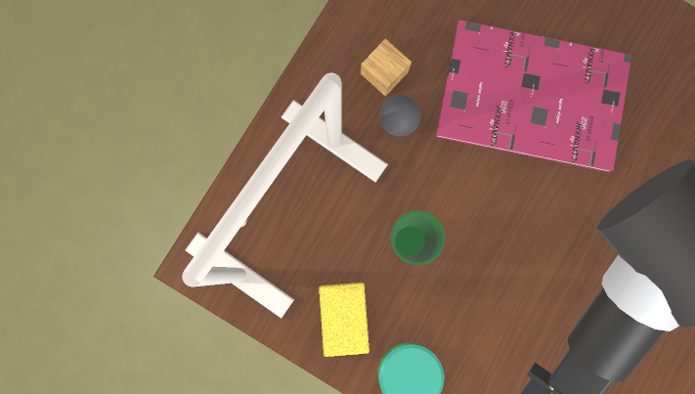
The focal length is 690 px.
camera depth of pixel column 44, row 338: 68.1 inches.
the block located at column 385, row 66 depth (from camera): 36.5 inches.
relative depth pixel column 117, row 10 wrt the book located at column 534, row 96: 34.0 inches.
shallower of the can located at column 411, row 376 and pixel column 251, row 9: The can located at column 411, row 376.
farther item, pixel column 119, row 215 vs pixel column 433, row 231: Pixel column 119, row 215.
